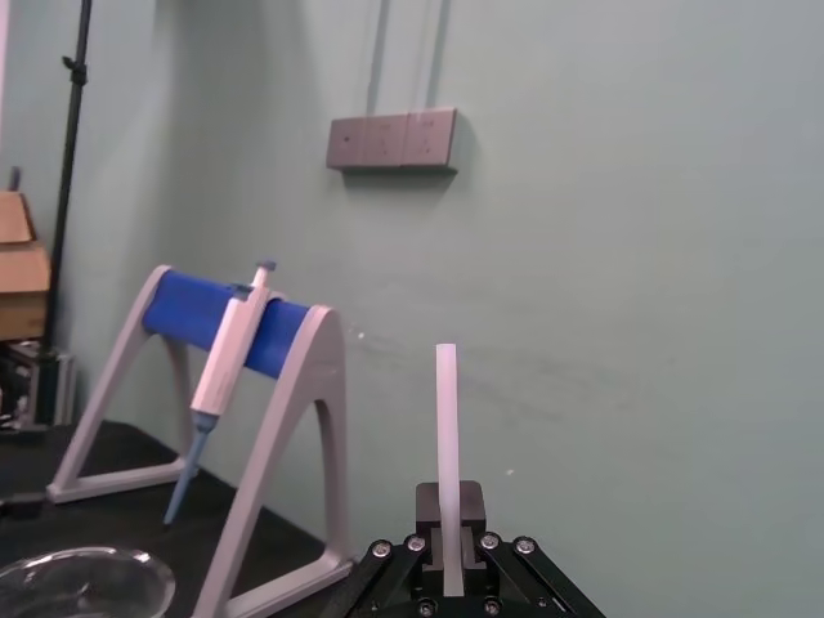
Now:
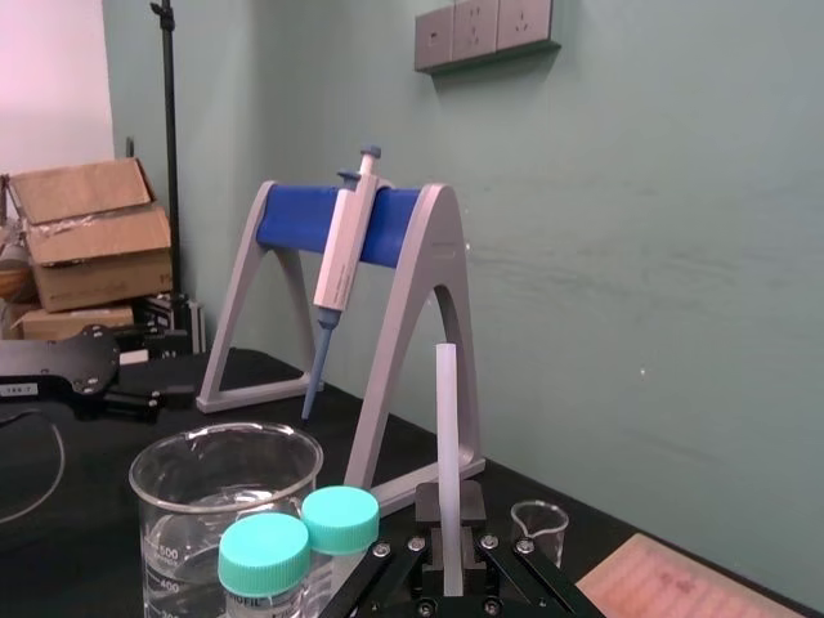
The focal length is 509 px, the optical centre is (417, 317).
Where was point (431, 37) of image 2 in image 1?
[344, 141]
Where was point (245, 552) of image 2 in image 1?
out of view
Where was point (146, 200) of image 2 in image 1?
[25, 238]
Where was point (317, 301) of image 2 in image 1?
[195, 405]
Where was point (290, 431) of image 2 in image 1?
[145, 558]
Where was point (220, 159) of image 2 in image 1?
[119, 209]
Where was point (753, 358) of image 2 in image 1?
[600, 468]
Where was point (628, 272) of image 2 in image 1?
[502, 379]
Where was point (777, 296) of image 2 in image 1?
[619, 416]
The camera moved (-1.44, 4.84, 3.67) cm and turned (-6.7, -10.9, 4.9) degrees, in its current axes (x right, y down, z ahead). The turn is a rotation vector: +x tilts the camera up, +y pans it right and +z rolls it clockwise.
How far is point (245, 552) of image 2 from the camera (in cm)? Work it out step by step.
Same point in image 1: out of view, so can't triangulate
Estimated depth: about 18.5 cm
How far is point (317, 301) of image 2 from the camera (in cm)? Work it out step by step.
Same point in image 1: (195, 405)
Lens distortion: small
Without the rotation = (195, 405) rotated by (6.7, 10.9, -4.9) degrees = (310, 354)
Disparity in y = 354 - 301 = 53 px
Pixels from centre = 354 - 317 = 37 px
Depth = (focal length * move down - pixels from centre * move ahead) / disparity = (509 * 4.84 - 37 * 3.67) / 53 = (2463.56 - 135.79) / 53 = 2327.77 / 53 = 43.9 cm
